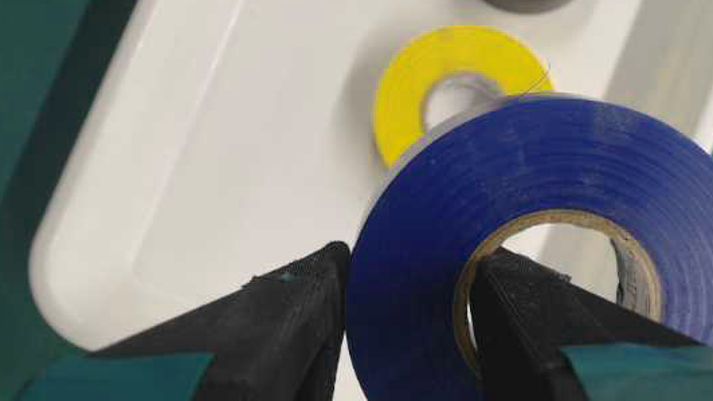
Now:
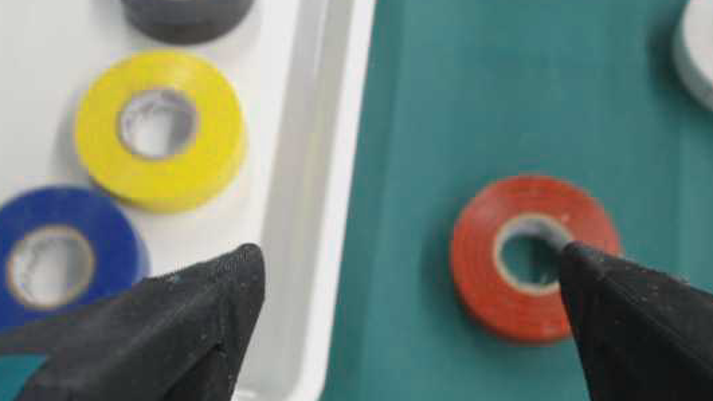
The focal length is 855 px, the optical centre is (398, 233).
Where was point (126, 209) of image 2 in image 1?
hidden
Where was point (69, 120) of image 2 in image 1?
[361, 66]
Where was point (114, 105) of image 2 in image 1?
[424, 80]
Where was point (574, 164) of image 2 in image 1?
out of view
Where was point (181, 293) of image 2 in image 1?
on the gripper
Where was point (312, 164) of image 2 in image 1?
hidden
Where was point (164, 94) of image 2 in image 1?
[475, 79]
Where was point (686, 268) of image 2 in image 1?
out of view
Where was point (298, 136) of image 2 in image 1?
hidden
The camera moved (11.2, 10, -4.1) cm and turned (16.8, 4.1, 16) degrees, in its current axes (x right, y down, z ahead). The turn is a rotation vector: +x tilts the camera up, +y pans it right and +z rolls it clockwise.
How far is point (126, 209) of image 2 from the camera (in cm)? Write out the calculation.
Same point in image 1: hidden, so can't triangulate
Depth by eye ≈ 39.4 cm
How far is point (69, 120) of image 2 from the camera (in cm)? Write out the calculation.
Same point in image 1: (361, 66)
Lens distortion: small
Corrected for the turn = (361, 66) rotated by (-16.8, -4.1, -16) degrees = (291, 341)
Disparity in x = 291 - 69 = 222 px
Pixels from centre = 291 - 398 = -107 px
Depth = (focal length * move right - pixels from centre * move ahead) / disparity = (855 * 11.2 - (-107) * (-4.1)) / 222 = (9576 - 438.7) / 222 = 9137.3 / 222 = 41.2 cm
